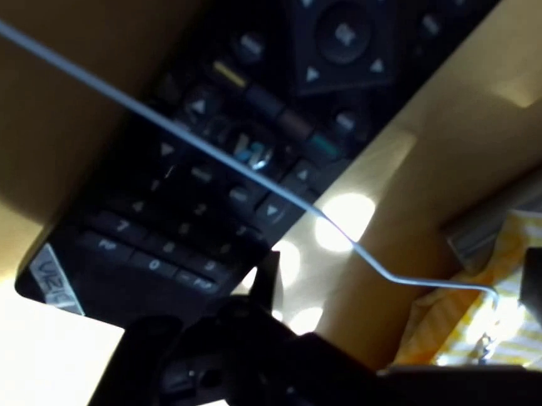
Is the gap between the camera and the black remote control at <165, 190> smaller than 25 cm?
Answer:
yes
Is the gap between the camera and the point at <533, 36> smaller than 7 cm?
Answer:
no
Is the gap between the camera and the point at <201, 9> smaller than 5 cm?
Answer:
no
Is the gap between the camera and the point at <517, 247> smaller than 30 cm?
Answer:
yes
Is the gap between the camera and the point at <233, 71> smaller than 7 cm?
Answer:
no
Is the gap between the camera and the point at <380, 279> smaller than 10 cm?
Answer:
no
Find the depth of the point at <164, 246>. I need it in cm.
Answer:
13.8
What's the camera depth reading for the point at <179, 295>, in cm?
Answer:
15.0
